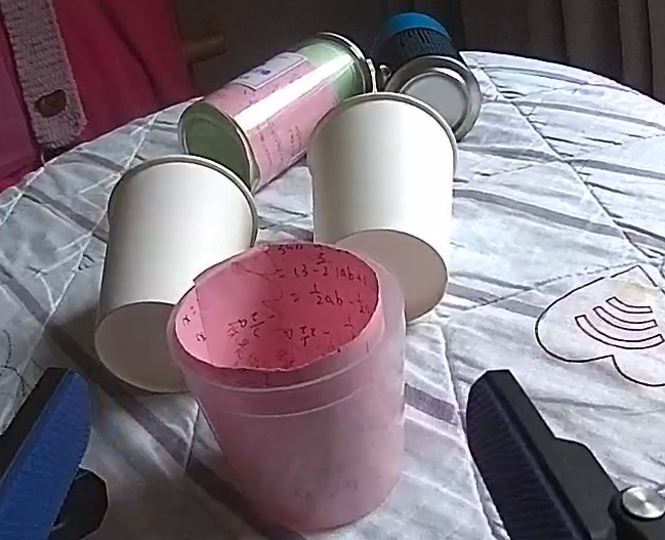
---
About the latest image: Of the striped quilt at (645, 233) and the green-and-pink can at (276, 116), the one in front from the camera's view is the striped quilt.
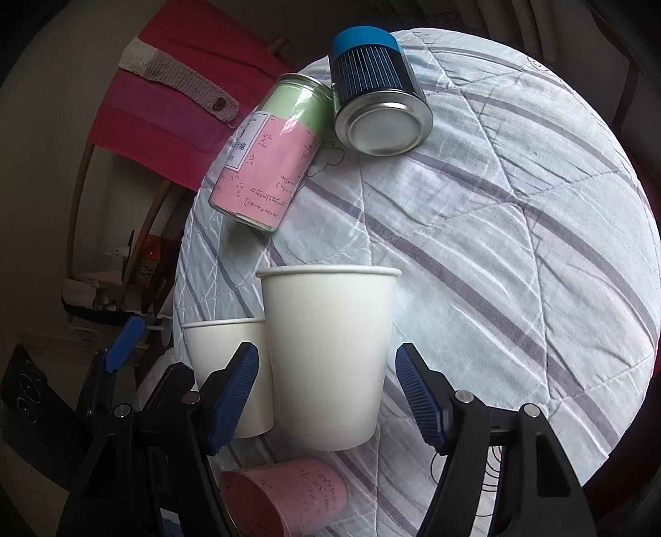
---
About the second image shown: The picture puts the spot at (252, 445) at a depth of 19.7cm.
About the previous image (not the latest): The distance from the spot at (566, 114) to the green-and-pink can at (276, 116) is 19.0cm.
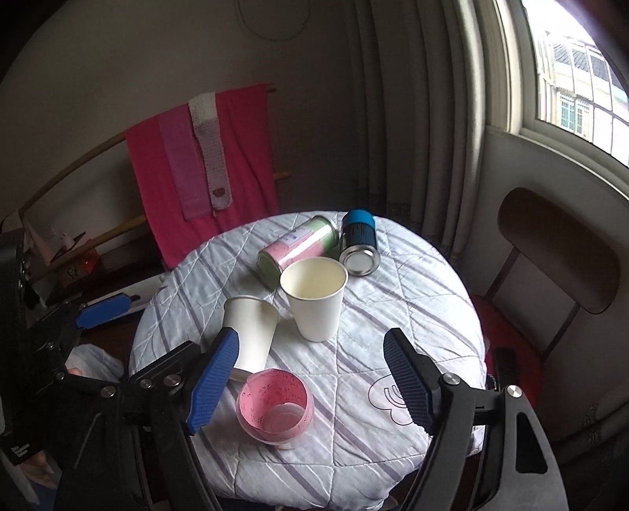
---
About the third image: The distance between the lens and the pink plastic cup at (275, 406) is 22.8cm.
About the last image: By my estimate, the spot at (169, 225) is 105.0cm from the camera.
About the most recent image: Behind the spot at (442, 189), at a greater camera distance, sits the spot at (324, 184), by 73.1cm.
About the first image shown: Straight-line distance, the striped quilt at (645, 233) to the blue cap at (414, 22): 24.4cm.
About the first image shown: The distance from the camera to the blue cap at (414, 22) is 42.9cm.
